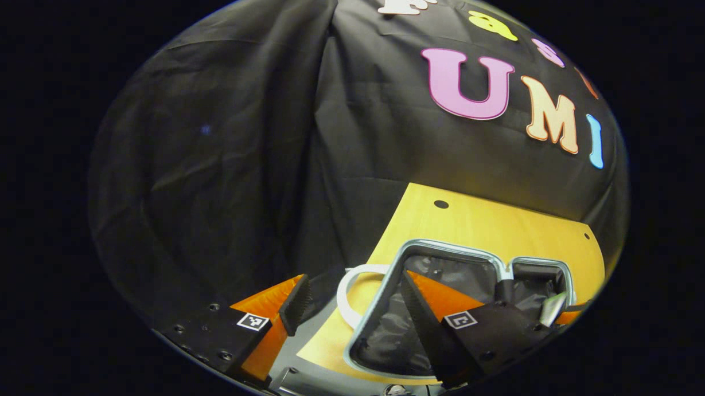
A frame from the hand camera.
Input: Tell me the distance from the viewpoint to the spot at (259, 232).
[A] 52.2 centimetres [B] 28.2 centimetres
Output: A
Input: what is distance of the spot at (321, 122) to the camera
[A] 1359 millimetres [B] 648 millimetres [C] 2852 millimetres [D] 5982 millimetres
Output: B
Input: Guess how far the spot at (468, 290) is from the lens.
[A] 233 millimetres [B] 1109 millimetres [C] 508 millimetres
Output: A
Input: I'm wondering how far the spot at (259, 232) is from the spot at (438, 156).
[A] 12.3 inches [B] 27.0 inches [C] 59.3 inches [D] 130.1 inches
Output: B
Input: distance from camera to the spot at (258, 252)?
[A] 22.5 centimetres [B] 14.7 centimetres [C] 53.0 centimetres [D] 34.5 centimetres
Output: C
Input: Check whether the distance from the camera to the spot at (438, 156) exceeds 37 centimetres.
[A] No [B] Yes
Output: B
